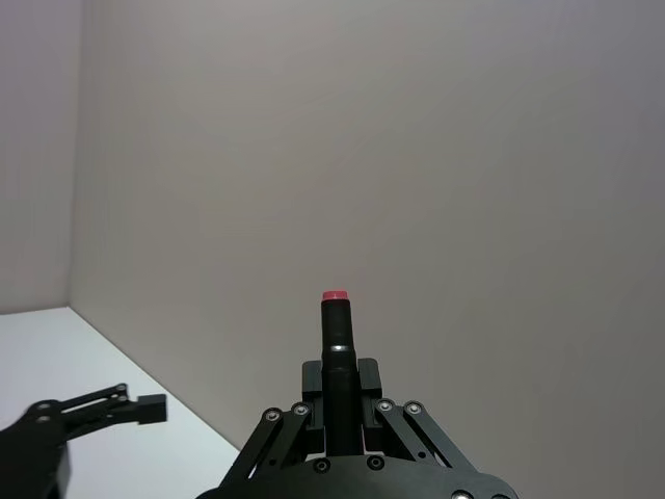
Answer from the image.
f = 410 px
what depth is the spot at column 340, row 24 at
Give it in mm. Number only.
371
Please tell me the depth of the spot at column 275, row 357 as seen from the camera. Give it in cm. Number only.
45.3
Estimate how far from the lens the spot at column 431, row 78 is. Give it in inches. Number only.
12.5
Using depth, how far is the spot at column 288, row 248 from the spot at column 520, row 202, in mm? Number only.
232
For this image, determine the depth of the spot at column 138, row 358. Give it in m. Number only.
0.644
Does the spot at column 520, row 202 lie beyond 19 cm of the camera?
yes
